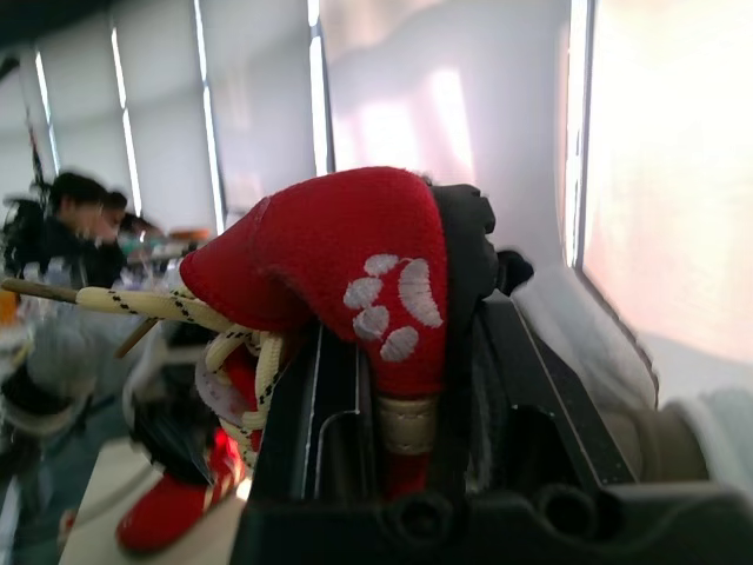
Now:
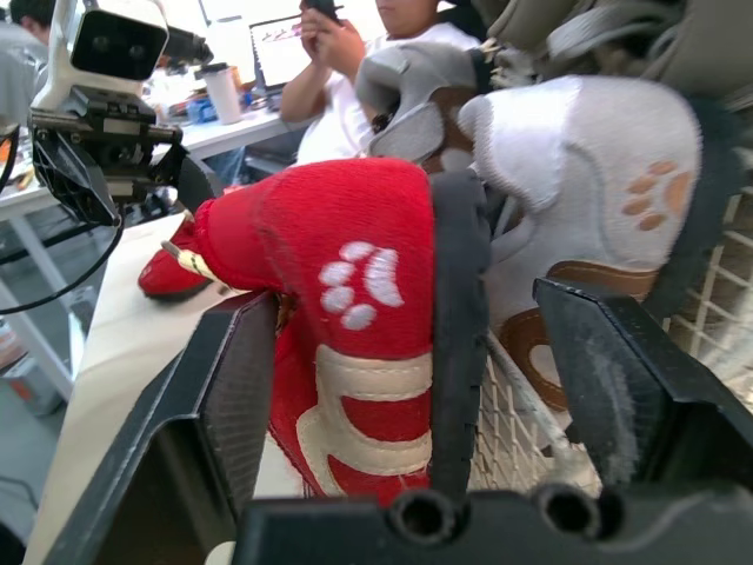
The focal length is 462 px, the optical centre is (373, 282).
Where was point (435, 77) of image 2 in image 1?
hidden
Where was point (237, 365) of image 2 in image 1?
on the gripper
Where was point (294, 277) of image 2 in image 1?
moved
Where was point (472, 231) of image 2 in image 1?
moved
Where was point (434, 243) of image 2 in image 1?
moved
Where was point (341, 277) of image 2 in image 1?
moved
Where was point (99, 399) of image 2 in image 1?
out of view
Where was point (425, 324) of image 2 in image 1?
moved
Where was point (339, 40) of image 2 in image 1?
hidden
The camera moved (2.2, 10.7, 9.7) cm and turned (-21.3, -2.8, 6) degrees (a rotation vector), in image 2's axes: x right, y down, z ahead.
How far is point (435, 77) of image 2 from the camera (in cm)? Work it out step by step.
Match in image 1: hidden, so can't triangulate
Depth ~ 23.0 cm
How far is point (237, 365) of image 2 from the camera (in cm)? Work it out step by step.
Match in image 1: it moves with the camera, so can't triangulate
Depth ~ 7.7 cm
